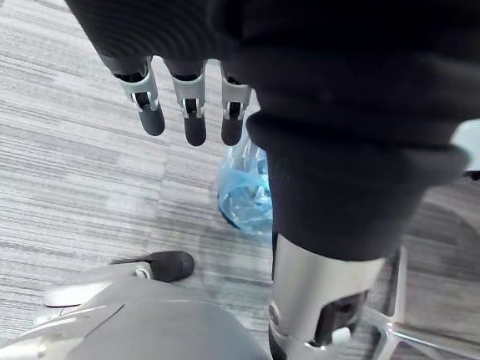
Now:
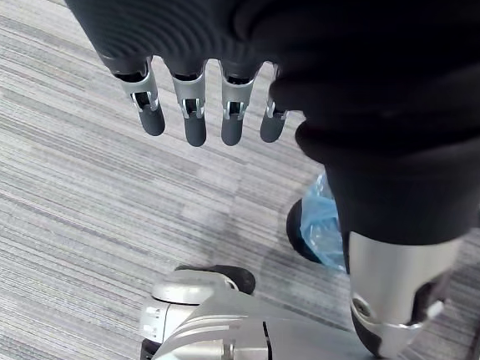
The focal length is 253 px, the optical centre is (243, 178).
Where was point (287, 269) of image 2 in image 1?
[224, 243]
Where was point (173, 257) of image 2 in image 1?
[103, 254]
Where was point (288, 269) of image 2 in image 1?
[225, 243]
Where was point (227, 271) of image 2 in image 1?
[163, 257]
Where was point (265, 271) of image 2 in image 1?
[203, 249]
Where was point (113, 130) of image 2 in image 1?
[7, 126]
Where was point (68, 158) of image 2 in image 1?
out of view
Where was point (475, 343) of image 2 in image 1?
[394, 275]
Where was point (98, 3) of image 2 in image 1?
on the gripper
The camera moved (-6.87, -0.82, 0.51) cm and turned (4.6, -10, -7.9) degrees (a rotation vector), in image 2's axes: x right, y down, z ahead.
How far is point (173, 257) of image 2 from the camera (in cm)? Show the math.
In image 1: (103, 254)
Lens distortion: small
With the camera's turn undone = (103, 254) rotated by (-4.6, 10, 7.9) degrees = (144, 254)
Parallax in x = 144 - 173 = -29 px
Pixels from centre = 144 - 243 = -99 px
Depth = (focal length * move right - pixels from centre * move ahead) / parallax = (253 * (-6.87) - (-99) * 0.51) / (-29) = (-1738.11 - (-50.49)) / (-29) = -1687.62 / (-29) = 58.2 cm
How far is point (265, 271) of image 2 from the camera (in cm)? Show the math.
In image 1: (203, 249)
Lens distortion: small
With the camera's turn undone = (203, 249) rotated by (-4.6, 10, 7.9) degrees = (236, 267)
Parallax in x = 236 - 265 = -29 px
Pixels from centre = 236 - 243 = -7 px
Depth = (focal length * move right - pixels from centre * move ahead) / parallax = (253 * (-6.87) - (-7) * 0.51) / (-29) = (-1738.11 - (-3.57)) / (-29) = -1734.54 / (-29) = 59.8 cm
